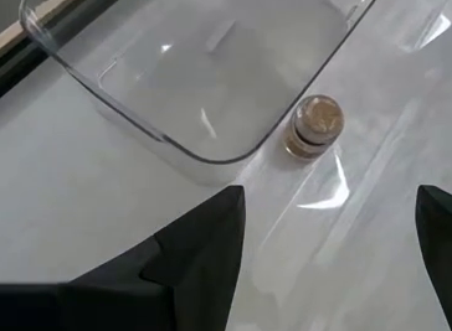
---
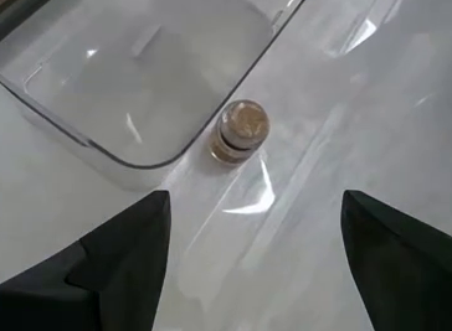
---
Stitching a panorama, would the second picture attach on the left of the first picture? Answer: no
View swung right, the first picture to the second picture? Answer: yes
